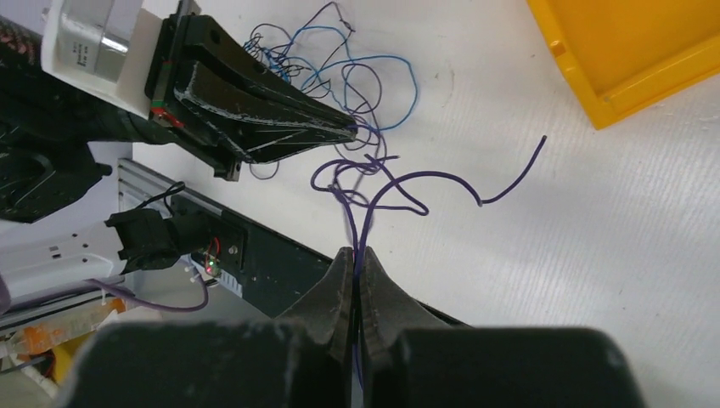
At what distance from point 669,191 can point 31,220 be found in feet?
1.601

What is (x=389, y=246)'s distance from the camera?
16.37 inches

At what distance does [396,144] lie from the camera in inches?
15.39

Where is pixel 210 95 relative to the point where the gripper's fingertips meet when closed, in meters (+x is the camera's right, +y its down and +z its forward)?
(-0.080, -0.079, 0.057)

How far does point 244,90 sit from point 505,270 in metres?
0.278

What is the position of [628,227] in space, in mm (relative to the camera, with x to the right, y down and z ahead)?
(218, 19, 286)

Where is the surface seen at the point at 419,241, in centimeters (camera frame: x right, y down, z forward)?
(6.9, 4.1, 39.3)

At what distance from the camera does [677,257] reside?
27.2 centimetres

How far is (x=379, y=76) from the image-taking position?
1.279 feet

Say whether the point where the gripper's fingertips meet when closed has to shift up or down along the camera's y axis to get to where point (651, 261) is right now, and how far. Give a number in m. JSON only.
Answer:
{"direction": "down", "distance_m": 0.028}

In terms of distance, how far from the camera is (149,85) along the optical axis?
19.6 centimetres

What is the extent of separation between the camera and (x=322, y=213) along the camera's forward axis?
1.519 ft

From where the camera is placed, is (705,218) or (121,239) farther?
(121,239)

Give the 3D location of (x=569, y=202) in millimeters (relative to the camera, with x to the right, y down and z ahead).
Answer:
(182, -1, 307)

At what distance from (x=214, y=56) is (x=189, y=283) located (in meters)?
0.554

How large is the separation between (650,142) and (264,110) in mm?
284

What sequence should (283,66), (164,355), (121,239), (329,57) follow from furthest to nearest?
(121,239) → (283,66) → (329,57) → (164,355)

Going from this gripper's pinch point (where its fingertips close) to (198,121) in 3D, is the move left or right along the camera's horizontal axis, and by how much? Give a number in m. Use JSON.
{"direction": "left", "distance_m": 0.095}

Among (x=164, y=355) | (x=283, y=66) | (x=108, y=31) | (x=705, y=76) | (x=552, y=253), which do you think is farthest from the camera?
(x=283, y=66)

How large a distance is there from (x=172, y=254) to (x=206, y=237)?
2.33 inches

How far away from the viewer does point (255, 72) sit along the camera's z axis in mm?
231

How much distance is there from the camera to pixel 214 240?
1.945ft

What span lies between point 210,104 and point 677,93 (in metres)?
0.319

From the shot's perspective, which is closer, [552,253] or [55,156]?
[55,156]

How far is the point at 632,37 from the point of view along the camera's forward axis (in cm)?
26.7

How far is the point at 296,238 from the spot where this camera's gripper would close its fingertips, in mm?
356

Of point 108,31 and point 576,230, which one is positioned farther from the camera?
point 576,230
